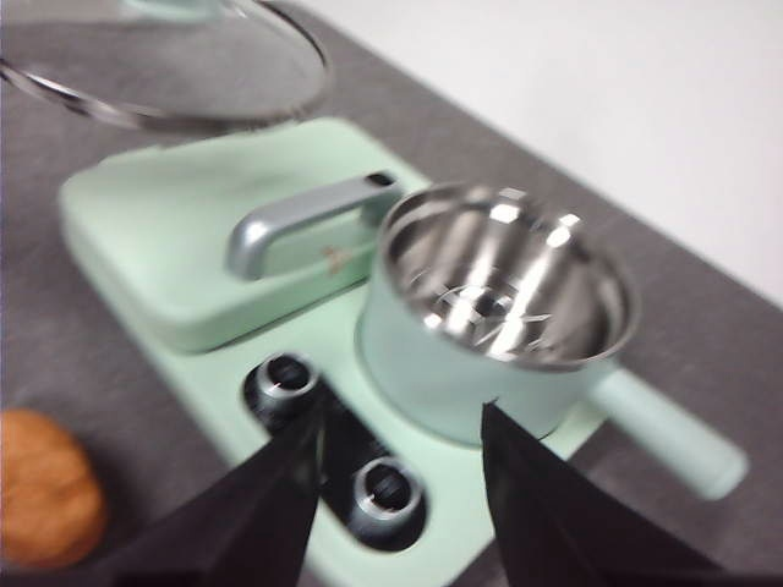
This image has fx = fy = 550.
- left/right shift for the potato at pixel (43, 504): Left: 176 millimeters.
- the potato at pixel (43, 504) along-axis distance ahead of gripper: 110 millimeters.
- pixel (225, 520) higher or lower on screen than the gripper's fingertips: Lower.
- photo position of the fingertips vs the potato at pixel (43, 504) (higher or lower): Higher.
